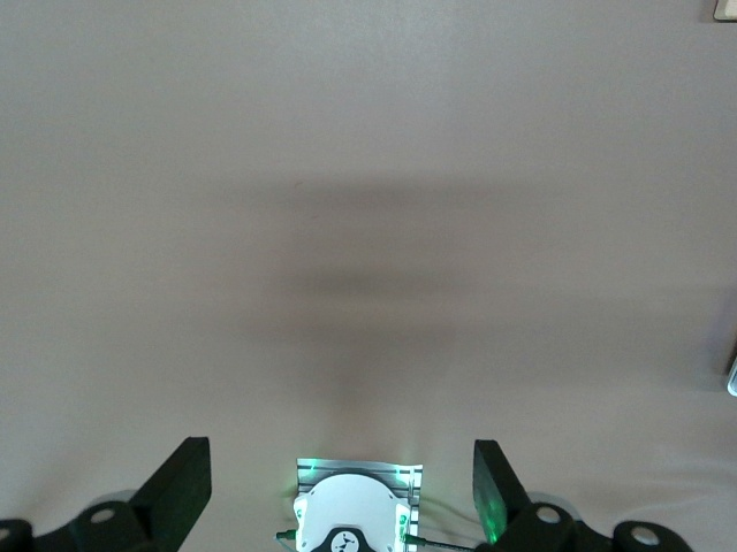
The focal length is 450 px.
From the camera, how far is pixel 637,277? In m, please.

0.547 m

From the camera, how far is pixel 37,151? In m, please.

0.515 m

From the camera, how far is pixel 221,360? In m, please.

0.623 m

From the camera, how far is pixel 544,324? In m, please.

0.579 m

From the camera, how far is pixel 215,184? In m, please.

0.522 m

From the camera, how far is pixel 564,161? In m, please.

0.495 m

